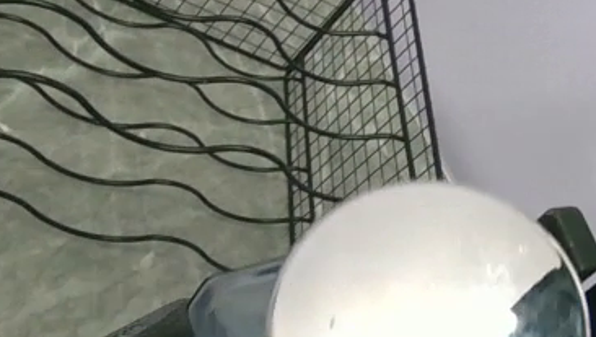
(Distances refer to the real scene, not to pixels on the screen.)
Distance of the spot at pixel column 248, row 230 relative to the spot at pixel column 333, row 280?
15.1 inches
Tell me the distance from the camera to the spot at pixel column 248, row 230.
18.4 inches
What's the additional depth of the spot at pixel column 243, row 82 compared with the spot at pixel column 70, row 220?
4.9 inches
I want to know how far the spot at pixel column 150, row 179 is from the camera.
17.3 inches
